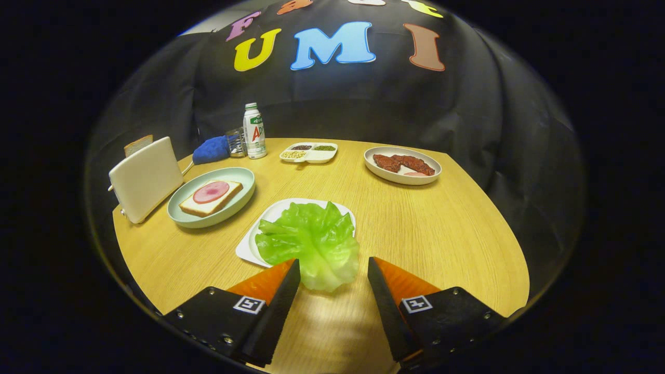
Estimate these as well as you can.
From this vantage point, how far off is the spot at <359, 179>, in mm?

361 mm

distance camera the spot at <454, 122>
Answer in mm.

466 mm

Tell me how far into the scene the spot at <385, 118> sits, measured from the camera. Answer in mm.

549 mm

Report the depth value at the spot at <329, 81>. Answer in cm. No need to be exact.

52 cm

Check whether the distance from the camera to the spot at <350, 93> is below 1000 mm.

Yep

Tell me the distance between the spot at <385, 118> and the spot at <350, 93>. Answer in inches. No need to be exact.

7 in

